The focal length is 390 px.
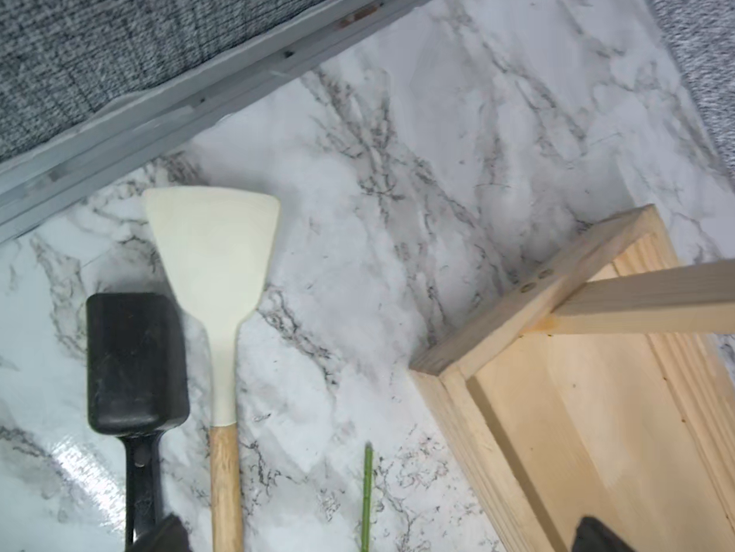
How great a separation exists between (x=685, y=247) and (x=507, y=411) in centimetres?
26.0

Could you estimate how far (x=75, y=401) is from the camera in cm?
22.5

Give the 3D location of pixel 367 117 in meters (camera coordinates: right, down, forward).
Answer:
(0.001, -0.109, 0.303)

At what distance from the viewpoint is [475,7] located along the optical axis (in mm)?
346

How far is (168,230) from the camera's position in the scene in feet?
0.733

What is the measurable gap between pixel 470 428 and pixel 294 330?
132mm

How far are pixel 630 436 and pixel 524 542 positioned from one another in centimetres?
16.3

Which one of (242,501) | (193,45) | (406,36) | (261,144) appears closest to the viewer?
(242,501)

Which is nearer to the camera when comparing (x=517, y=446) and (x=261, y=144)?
(x=261, y=144)

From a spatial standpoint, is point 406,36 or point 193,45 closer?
point 193,45

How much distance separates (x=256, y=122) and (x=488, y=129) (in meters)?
0.187

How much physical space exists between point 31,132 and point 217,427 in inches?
8.69

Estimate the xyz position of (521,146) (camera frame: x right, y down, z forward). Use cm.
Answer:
(13.3, -10.3, 34.6)

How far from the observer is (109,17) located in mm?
243

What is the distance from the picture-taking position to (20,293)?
224 millimetres

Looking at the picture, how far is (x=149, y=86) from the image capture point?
0.302m

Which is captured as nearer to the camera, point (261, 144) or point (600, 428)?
point (261, 144)

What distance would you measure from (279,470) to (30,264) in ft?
0.613

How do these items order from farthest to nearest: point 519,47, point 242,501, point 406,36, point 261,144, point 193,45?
point 519,47
point 406,36
point 193,45
point 261,144
point 242,501

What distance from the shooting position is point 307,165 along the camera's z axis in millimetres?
284

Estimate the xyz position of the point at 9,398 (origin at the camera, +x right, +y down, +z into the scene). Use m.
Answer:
(-0.200, 0.065, 0.215)

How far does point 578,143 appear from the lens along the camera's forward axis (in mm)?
366

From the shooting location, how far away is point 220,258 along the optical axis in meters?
0.234
